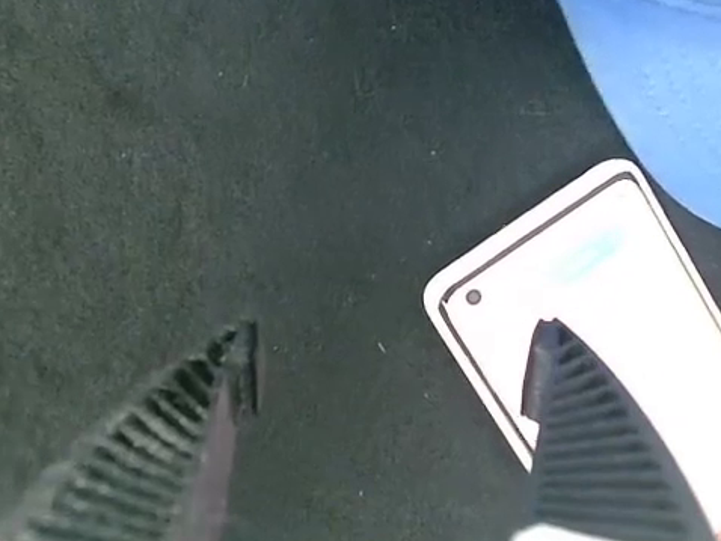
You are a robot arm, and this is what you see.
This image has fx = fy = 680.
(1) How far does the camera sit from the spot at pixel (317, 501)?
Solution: 20.4 cm.
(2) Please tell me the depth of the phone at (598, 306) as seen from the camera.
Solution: 21.3 cm.
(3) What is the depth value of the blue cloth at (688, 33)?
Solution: 20.1 cm.
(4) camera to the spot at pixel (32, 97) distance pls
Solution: 17.7 cm.
